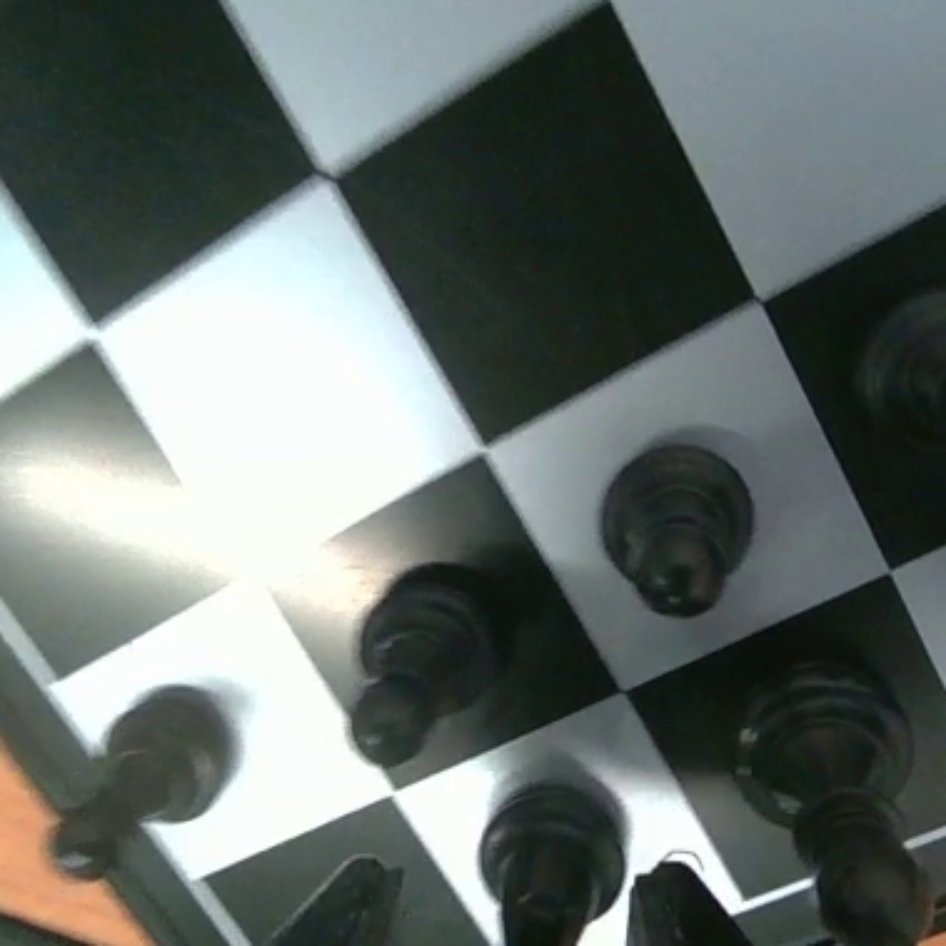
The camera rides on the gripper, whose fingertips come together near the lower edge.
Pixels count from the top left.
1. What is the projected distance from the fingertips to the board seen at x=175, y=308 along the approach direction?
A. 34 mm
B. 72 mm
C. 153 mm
A
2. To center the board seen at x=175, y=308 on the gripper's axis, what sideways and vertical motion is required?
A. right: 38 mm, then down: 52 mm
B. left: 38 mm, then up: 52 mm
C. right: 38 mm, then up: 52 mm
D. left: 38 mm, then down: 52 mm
B
